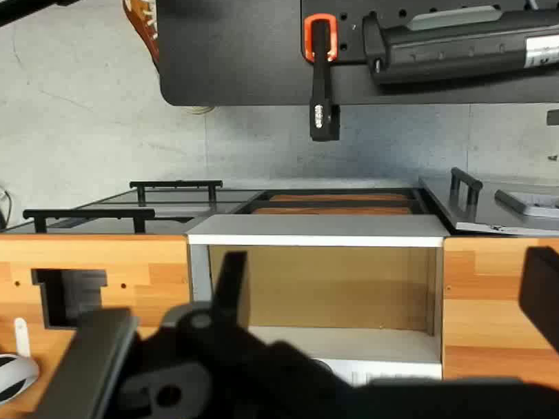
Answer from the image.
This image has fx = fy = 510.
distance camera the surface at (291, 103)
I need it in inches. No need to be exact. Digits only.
19
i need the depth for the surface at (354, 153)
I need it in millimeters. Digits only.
1224
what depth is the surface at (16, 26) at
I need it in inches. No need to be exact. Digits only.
53
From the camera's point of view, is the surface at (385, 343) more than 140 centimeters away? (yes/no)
no
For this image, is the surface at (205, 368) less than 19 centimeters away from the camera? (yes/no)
yes
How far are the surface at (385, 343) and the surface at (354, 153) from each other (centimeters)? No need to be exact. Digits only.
61
